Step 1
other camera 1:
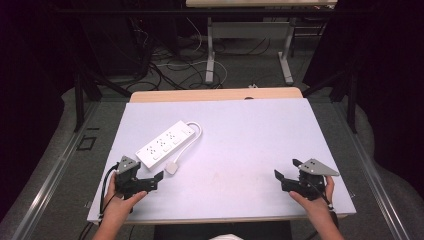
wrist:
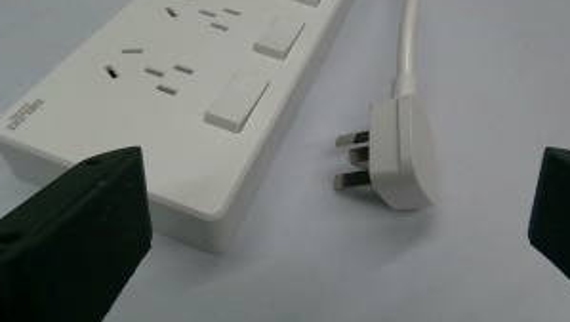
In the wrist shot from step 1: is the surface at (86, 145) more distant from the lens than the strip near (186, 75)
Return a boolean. false
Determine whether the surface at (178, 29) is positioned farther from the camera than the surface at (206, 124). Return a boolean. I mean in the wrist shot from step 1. true
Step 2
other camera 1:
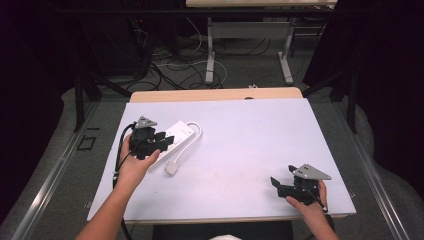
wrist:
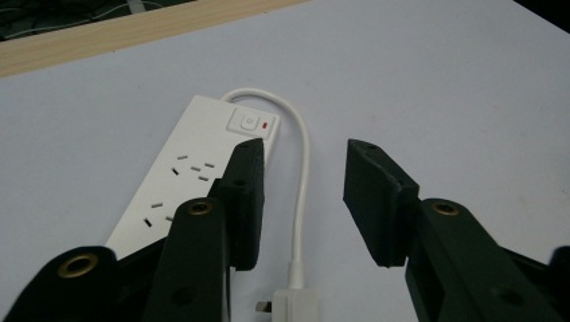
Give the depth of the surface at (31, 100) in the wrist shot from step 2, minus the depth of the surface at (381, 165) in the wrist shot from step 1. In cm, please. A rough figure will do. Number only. 15
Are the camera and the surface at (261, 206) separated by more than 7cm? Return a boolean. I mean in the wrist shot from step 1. true
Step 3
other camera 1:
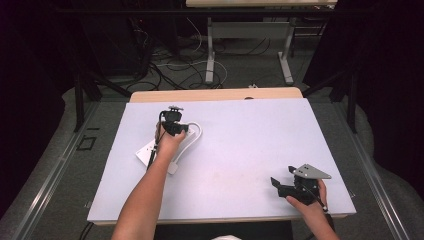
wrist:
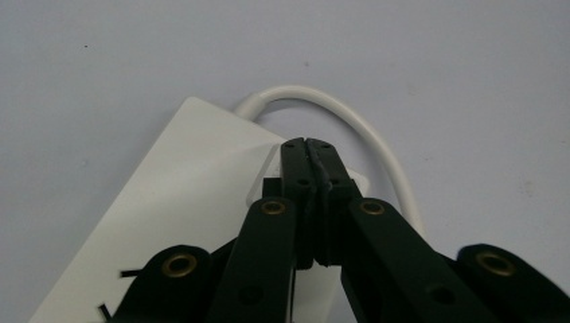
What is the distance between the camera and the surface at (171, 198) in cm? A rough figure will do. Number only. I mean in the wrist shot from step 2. 22
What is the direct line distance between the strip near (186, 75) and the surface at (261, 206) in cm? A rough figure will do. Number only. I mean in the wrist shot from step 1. 6
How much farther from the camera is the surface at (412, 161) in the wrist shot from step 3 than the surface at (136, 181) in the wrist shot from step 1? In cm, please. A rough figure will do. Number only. 7
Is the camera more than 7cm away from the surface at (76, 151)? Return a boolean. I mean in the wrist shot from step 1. true
